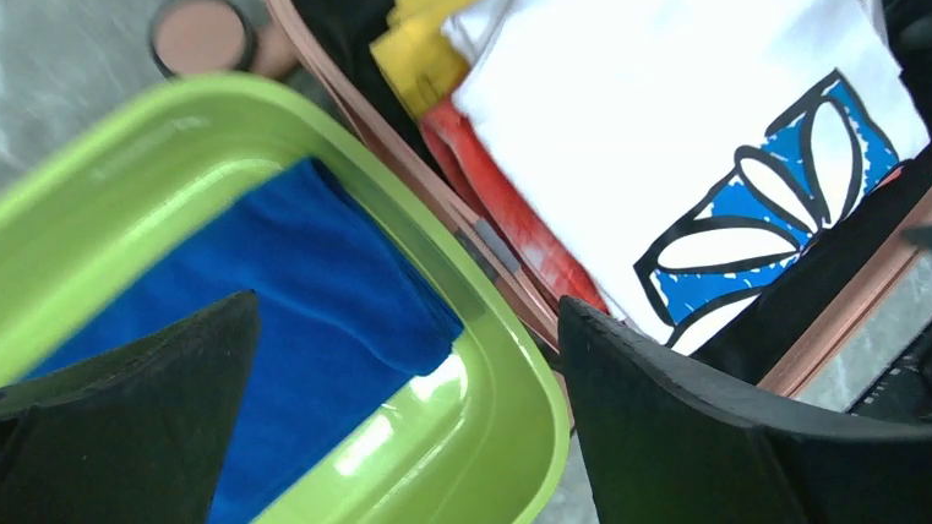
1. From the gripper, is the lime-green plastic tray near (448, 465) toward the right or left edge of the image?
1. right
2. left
1
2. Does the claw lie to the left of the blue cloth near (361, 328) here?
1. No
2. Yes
1
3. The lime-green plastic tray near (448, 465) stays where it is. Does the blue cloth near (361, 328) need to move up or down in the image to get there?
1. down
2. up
1
